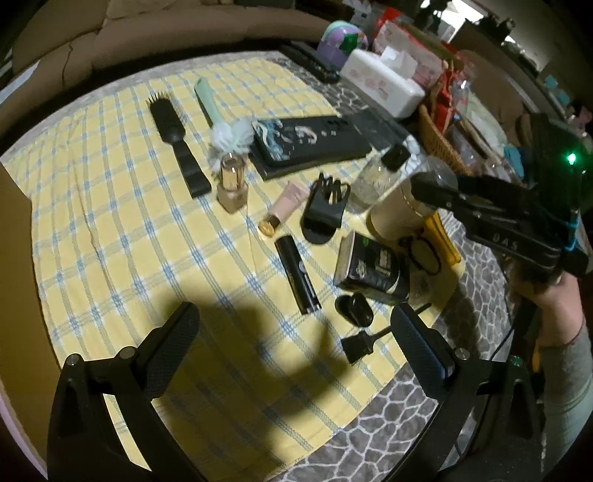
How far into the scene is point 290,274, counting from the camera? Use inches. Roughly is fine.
8
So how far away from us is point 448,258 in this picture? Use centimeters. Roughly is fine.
27
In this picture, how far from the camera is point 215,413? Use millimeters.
135
